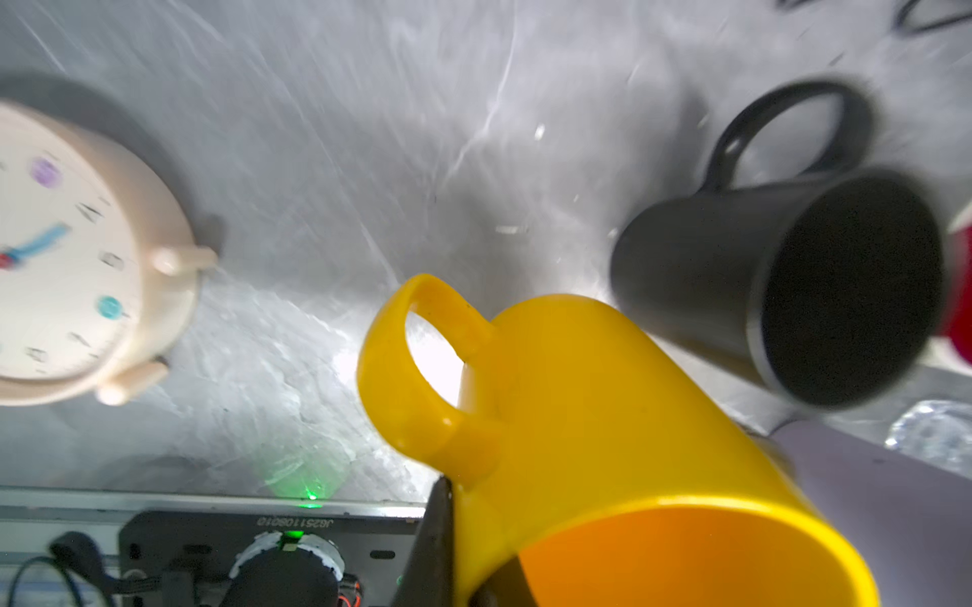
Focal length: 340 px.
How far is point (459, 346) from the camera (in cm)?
11.5
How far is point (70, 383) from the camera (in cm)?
15.9
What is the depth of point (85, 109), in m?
0.17
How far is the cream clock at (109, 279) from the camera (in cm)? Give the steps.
Physical size ~ 12.0 cm
Edge pixels: (109, 138), (109, 405)
Size in pixels = 405 - 138 = 267 px
Depth = focal length * physical size / size in pixels = 340 * 12.0 / 267 = 15.3 cm
